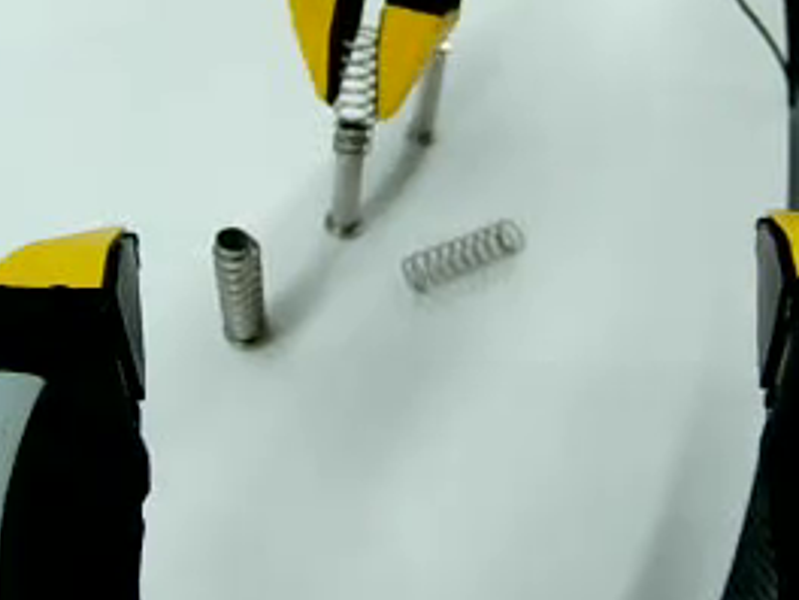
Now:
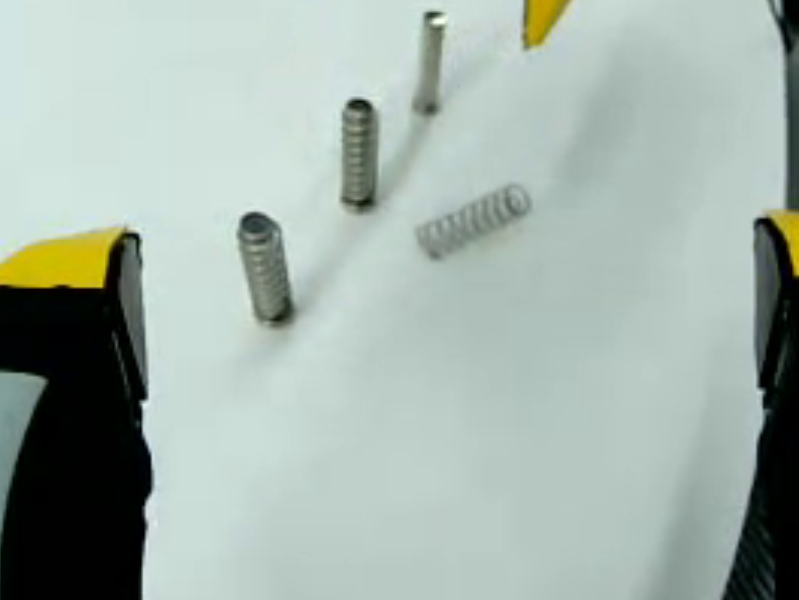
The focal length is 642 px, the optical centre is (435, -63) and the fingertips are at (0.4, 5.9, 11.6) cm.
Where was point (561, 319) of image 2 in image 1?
[549, 359]
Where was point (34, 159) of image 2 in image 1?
[20, 149]
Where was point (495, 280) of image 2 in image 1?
[484, 316]
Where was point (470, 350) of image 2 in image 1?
[453, 386]
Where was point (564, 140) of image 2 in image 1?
[560, 176]
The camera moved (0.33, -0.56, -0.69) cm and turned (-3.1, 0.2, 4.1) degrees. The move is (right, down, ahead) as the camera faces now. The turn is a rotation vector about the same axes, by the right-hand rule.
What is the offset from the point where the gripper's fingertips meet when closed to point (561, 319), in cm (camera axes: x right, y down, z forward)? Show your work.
Match in image 1: (549, 359)
Lens distortion: too large to triangulate
Depth by eye ≈ 22.2 cm
Right of the camera ≈ 5.1 cm
Down from the camera ≈ 15.4 cm
Offset = (right, down, depth) - fingertips = (5.1, 15.4, 22.2) - (0.4, 5.9, 11.6) = (4.7, 9.5, 10.6) cm
Would closing now pinch that exact spot? no
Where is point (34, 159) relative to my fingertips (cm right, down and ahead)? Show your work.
Match in image 1: (20, 149)
Lens distortion: too large to triangulate
Depth by eye ≈ 26.4 cm
Right of the camera ≈ -20.3 cm
Down from the camera ≈ 11.2 cm
Offset = (right, down, depth) - fingertips = (-20.3, 11.2, 26.4) - (0.4, 5.9, 11.6) = (-20.7, 5.3, 14.8) cm
Would closing now pinch that exact spot? no
